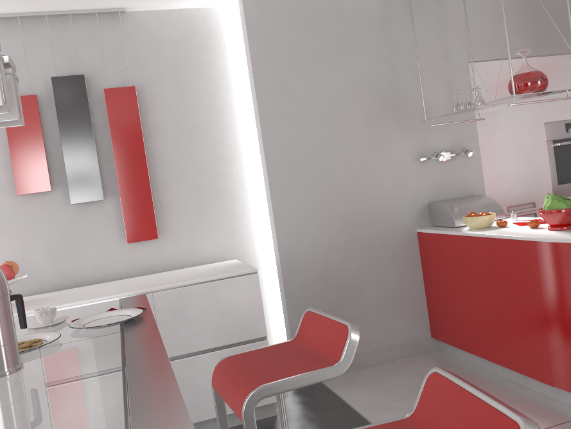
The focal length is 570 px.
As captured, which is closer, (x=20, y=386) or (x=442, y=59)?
(x=20, y=386)

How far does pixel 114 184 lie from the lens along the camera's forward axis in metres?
3.69

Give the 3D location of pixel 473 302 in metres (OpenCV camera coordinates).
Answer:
(1.17, 0.55, 3.57)

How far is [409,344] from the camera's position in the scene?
4.07m

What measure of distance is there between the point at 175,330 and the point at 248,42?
1.89 meters

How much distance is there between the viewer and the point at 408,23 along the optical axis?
4.06 m

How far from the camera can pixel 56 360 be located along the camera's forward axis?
53.1 inches

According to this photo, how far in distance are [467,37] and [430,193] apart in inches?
47.3

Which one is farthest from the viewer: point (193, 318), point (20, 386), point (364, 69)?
point (364, 69)

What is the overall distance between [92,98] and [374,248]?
2.14 m

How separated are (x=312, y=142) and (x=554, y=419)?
2.15m

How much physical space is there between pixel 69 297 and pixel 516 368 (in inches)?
101

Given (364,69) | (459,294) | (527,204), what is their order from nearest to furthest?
(459,294) < (364,69) < (527,204)

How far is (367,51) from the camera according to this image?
3.97 meters

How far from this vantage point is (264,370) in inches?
74.0

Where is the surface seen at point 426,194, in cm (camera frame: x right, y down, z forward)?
(102, -14, 412)

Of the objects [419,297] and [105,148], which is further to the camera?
[419,297]

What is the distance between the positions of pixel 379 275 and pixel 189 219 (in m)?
1.37

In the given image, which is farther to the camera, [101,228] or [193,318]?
[101,228]

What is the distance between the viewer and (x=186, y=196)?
383 centimetres

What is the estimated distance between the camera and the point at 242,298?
3.25 m

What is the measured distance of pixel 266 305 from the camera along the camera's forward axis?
400 cm

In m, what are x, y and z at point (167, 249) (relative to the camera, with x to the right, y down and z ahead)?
(-0.78, 0.23, 3.80)
